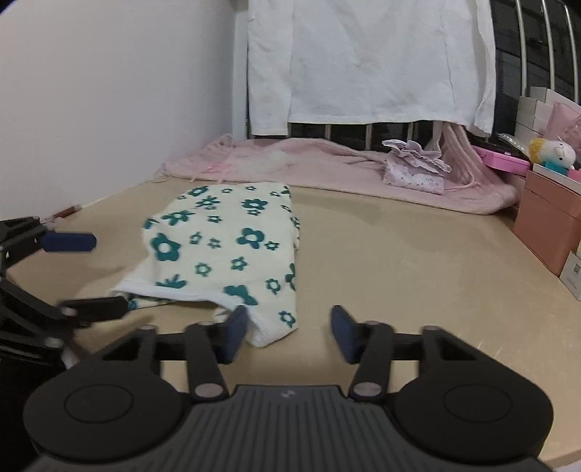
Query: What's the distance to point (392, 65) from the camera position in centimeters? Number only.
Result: 59.9
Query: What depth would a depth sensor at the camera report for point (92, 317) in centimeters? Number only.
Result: 15.4
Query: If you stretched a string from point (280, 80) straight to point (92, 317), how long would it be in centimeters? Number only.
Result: 79.8
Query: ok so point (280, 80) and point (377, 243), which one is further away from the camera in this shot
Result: point (280, 80)
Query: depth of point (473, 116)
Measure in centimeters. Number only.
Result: 57.3
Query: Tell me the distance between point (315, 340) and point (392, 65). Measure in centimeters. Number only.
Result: 75.2
